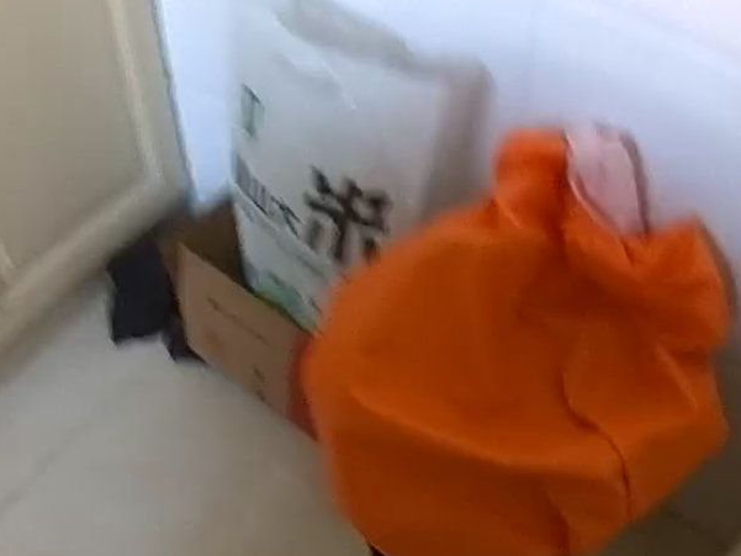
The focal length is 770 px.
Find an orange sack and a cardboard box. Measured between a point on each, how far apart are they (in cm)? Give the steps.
Orange sack: pixel (512, 392), depth ≈ 60.4 cm
Cardboard box: pixel (244, 337), depth ≈ 87.9 cm
Difference across the image ≈ 29.4 cm
Depth difference = 87.9 - 60.4 = 27.5 cm
Straight-line distance = √(difference across the image² + depth difference²) = √(29.4² + 27.5²) = 40.3 cm
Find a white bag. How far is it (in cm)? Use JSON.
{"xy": [340, 120], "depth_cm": 62.3}
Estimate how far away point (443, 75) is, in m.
0.593
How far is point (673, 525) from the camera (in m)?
0.906
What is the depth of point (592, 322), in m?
0.619
